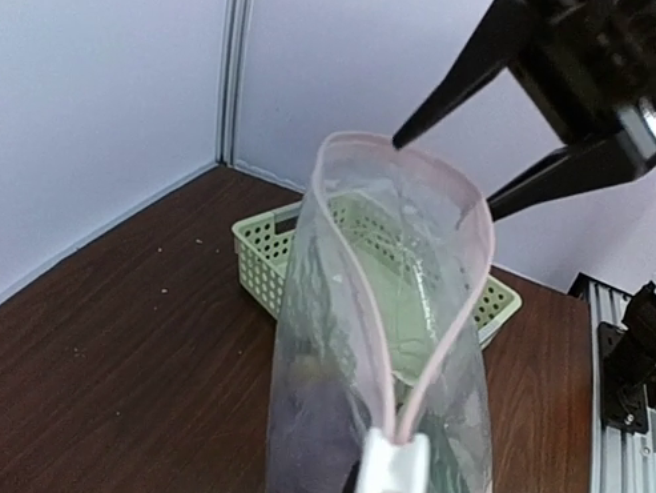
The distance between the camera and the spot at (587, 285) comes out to 68cm.
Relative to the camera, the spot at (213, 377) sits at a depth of 44cm.
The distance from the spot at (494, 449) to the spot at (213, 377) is 30cm.
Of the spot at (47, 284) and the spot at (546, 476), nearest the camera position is the spot at (546, 476).
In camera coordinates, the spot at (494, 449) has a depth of 40cm.
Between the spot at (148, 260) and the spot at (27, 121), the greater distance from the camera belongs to the spot at (148, 260).
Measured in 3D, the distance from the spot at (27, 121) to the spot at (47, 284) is 20cm.
